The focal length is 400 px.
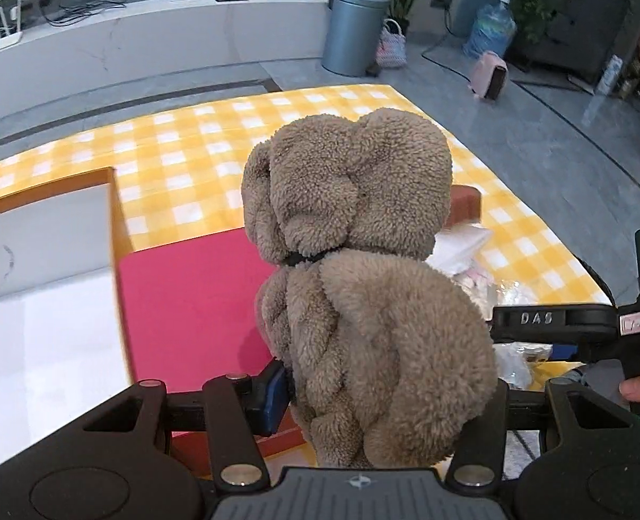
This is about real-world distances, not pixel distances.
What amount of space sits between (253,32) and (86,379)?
63.87 inches

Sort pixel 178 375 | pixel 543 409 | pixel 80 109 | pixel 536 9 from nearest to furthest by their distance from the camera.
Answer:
pixel 543 409
pixel 178 375
pixel 80 109
pixel 536 9

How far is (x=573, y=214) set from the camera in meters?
1.201

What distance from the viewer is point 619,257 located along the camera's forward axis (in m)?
1.086

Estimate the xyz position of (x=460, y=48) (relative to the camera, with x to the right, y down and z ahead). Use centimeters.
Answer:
(91.4, -144.2, 227.6)

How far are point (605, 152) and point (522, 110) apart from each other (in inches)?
21.30

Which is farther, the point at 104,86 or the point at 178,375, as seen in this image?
the point at 104,86

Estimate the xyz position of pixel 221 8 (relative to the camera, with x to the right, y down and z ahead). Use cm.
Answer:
(-42.5, -101.4, 134.1)

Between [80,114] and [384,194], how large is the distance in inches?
60.35

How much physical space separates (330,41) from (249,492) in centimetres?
180.4

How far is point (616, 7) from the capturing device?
2.034 metres

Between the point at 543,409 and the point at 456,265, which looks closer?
the point at 543,409

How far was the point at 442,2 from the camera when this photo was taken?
196.4 centimetres

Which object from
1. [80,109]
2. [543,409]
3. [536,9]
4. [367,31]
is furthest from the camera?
[536,9]

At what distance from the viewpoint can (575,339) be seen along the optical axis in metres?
0.200

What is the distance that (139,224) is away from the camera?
37.7cm

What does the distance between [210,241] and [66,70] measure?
1557mm

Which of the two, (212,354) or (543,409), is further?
(212,354)

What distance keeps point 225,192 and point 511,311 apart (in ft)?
1.036

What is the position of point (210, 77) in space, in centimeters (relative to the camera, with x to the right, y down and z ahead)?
(-46.3, -74.2, 146.1)

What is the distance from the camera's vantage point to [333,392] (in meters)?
0.101

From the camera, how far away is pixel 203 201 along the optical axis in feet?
1.341

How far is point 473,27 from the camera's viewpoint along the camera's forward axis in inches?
83.94
